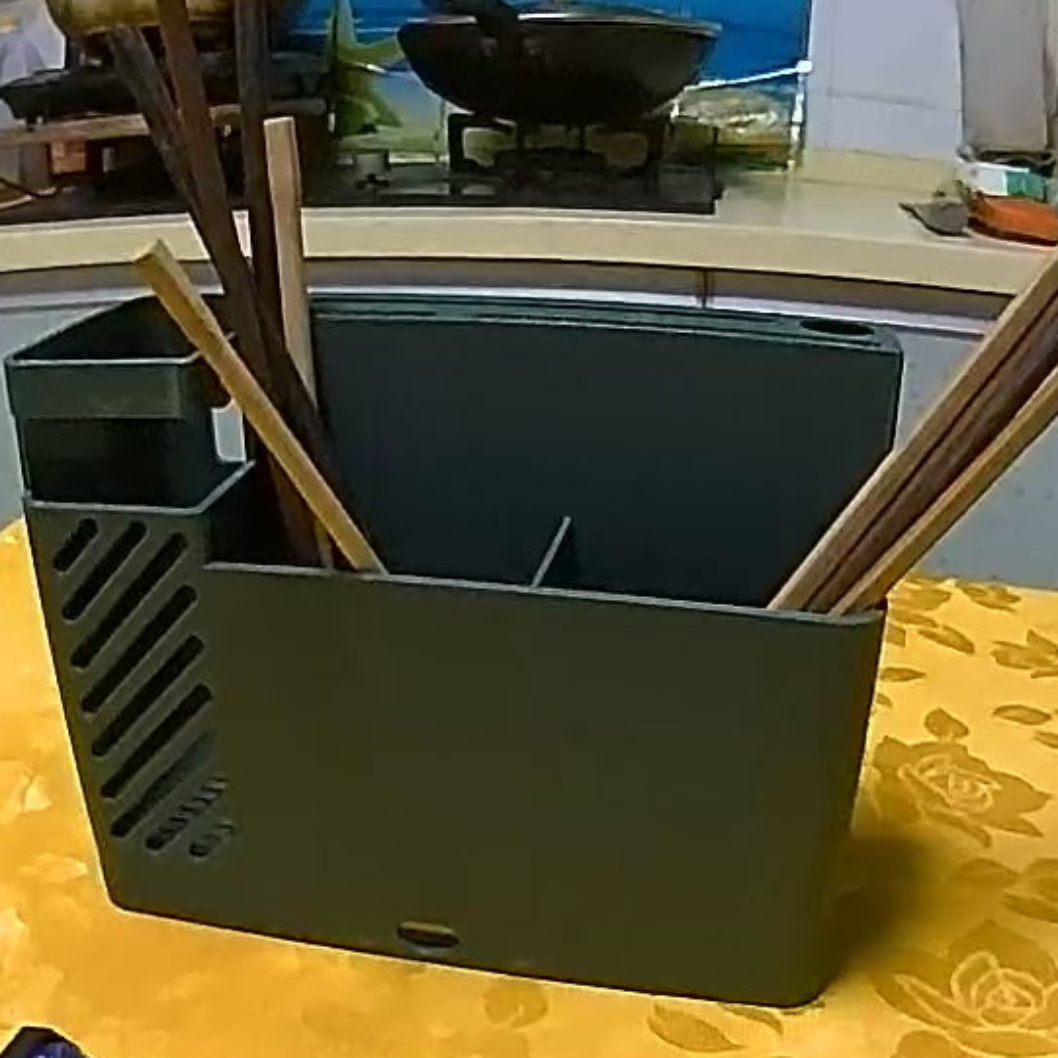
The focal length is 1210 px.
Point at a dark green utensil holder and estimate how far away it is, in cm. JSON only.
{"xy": [532, 749], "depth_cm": 28.0}
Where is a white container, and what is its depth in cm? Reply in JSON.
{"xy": [1000, 8], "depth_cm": 114.9}
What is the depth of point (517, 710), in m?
0.275
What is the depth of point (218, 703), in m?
0.291
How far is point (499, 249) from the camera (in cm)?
92.9
